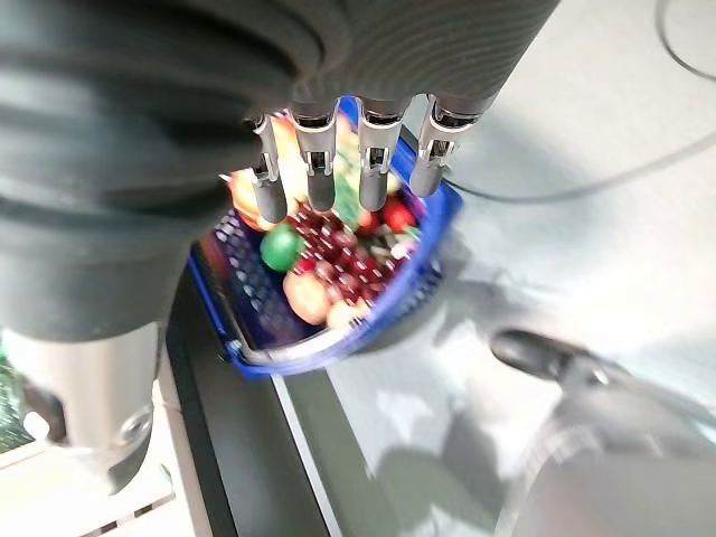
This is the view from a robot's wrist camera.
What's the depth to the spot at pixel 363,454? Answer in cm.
Along the camera's viewing axis, the spot at pixel 363,454 is 71.8cm out.
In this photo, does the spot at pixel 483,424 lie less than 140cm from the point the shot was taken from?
Yes
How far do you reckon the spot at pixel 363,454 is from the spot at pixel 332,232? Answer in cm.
The Euclidean distance from the spot at pixel 363,454 to the spot at pixel 332,232 measures 47.7cm.
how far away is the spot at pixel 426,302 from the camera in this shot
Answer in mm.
In this image, the depth of the spot at pixel 426,302 is roughly 710mm.
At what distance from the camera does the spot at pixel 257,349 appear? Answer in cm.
The distance between the lens and the spot at pixel 257,349 is 42.9cm.
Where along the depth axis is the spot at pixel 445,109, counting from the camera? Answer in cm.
The distance from the camera to the spot at pixel 445,109 is 11.9cm.
